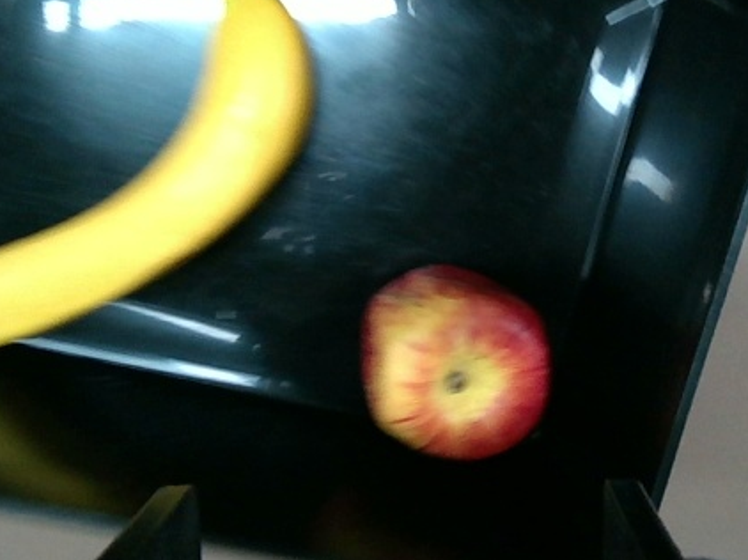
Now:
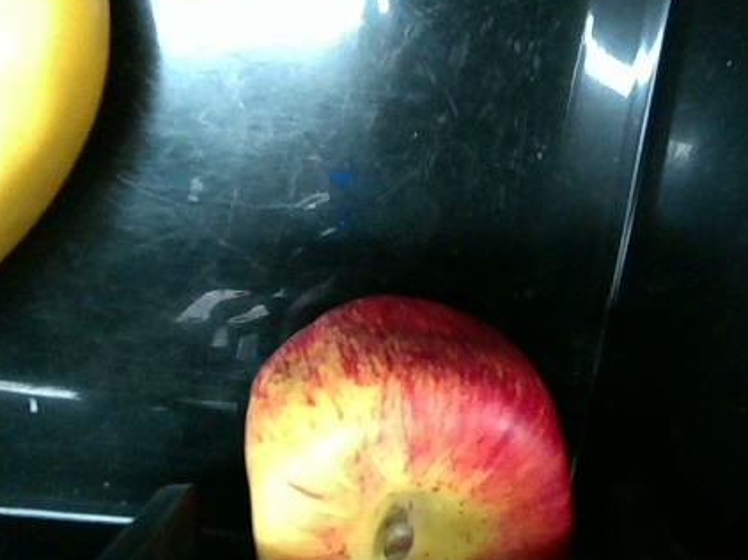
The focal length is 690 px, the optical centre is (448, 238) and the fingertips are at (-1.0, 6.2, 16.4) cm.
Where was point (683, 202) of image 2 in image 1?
[633, 211]
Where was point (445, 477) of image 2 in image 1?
[484, 350]
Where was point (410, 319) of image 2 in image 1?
[465, 276]
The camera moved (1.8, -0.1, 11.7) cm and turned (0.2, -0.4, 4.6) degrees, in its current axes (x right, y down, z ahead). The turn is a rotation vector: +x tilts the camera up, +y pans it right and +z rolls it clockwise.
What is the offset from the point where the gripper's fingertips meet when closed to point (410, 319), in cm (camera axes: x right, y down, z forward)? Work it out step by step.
Match in image 1: (465, 276)
Lens distortion: small
Corrected for the turn = (465, 276) rotated by (-0.2, 0.4, -4.6) degrees = (473, 277)
Shift in x = 473 - 410 = 63 px
Pixels from centre = 473 - 448 = 25 px
Depth = (focal length * move right - pixels from centre * move ahead) / shift = (690 * 1.8 - 25 * 11.7) / 63 = (1242 - 292.5) / 63 = 949.5 / 63 = 15.1 cm
Right of the camera = (x - centre x) * depth / focal length = (410 - 448) * 15.1 / 690 = -0.8 cm
Down from the camera = (y - centre y) * depth / focal length = (319 - 238) * 15.1 / 690 = 1.8 cm
Offset = (right, down, depth) - fingertips = (-0.8, 1.8, 15.1) - (-1.0, 6.2, 16.4) = (0.2, -4.4, -1.3) cm
Is that point where the fingertips would close? no
